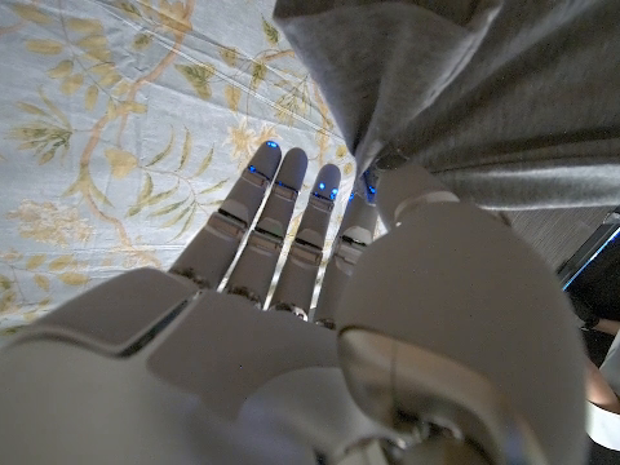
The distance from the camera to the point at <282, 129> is 55 centimeters.
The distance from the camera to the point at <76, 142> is 39 centimeters.
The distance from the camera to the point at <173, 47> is 39 centimeters.
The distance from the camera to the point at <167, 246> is 54 centimeters.
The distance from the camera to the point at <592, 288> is 141 centimeters.
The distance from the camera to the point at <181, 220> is 53 centimeters.
